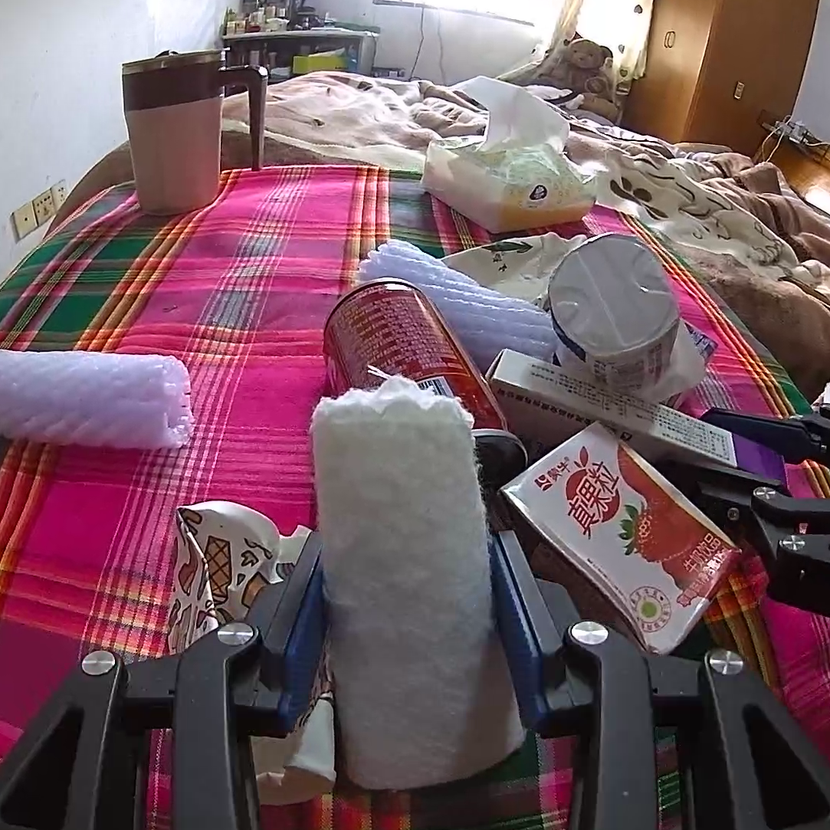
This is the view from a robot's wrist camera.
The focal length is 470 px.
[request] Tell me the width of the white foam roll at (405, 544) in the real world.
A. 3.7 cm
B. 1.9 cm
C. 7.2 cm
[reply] A
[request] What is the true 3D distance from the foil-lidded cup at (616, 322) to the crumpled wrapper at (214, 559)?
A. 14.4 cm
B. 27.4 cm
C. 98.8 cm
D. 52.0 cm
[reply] A
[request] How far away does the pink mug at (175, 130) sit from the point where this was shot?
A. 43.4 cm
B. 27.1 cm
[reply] B
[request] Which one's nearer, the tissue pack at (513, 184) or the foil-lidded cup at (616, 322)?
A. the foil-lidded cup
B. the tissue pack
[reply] A
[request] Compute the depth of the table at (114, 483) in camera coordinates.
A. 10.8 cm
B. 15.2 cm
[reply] B
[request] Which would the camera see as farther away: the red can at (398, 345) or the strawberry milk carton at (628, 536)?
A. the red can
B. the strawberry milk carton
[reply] A
